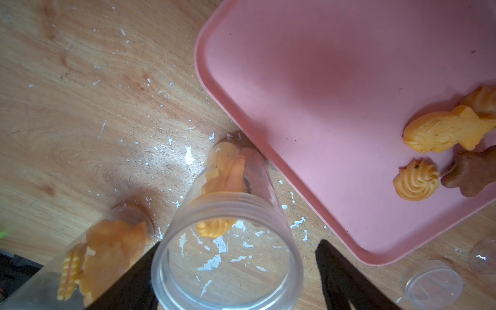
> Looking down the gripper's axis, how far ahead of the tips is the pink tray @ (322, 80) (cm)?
Still 10.9 centimetres.
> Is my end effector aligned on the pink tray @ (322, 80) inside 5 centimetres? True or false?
False.
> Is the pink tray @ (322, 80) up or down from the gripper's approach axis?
Go up.
